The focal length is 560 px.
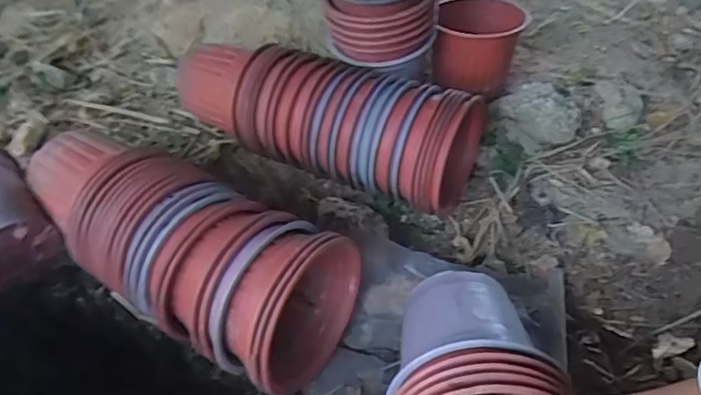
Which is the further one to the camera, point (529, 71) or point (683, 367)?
point (529, 71)

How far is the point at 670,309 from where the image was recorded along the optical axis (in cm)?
71.6

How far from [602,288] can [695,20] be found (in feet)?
2.819

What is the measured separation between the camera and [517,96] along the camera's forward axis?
37.80 inches

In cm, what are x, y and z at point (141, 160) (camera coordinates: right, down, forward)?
(-24.3, -4.3, 64.5)

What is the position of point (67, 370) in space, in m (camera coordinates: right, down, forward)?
(-0.292, 0.179, 0.575)

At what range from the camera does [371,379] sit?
64.4 cm

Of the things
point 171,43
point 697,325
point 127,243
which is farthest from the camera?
point 171,43

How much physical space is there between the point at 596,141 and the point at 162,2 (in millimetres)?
1053

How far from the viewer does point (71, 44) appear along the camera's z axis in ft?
4.027

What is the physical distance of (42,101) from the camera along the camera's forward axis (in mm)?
1072

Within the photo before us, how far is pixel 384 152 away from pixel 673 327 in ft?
1.406

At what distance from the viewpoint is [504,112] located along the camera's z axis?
94.2 centimetres

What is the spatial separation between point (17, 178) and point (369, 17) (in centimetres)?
53.2

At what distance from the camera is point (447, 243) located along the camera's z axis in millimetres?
796

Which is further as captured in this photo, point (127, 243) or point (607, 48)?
point (607, 48)

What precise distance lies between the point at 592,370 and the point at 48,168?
713mm

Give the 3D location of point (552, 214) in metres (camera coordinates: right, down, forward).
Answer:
(0.298, 0.025, 0.820)

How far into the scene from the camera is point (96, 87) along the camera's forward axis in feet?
3.553

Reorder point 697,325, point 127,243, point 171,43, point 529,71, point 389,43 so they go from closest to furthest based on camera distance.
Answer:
point 127,243 < point 697,325 < point 389,43 < point 529,71 < point 171,43

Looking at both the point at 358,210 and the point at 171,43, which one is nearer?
the point at 358,210

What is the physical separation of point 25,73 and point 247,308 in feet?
2.711

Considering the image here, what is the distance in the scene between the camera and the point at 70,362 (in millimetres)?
589
